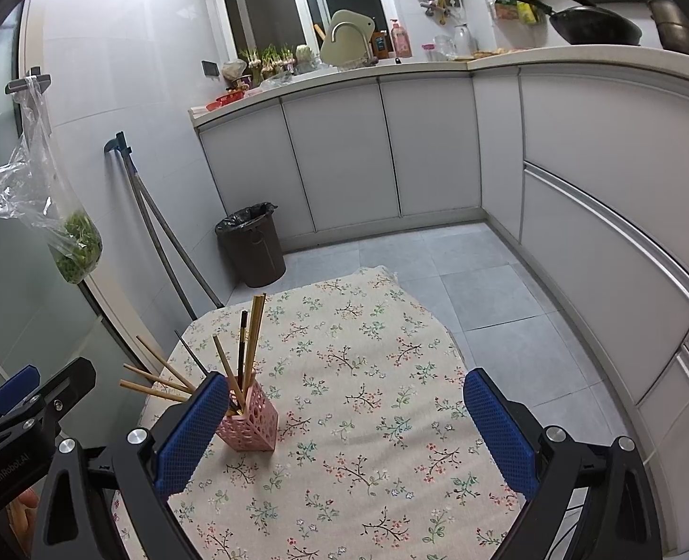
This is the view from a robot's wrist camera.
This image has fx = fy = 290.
From this vantage point, how far off is point (x=247, y=138) (m)?
As far as I can tell, point (x=247, y=138) is 1.125 m from the camera.

what depth is point (x=313, y=245) at
Use m.
The depth of point (x=313, y=245) is 1.439 m.

Give me the depth of point (x=446, y=121). Use m.
The estimated depth of point (x=446, y=121) from the camera is 1.073 m.

How far is point (x=281, y=380) away from point (x=443, y=236) (m)?
Going straight from point (x=281, y=380) to point (x=443, y=236) covers 1.081 m.

Point (x=247, y=138) and point (x=297, y=83): distance (m)?
The segment joining point (x=247, y=138) and point (x=297, y=83) has a length of 0.329 m.

I need to know: is point (x=281, y=380) over 0.29 m from the camera?
Yes.

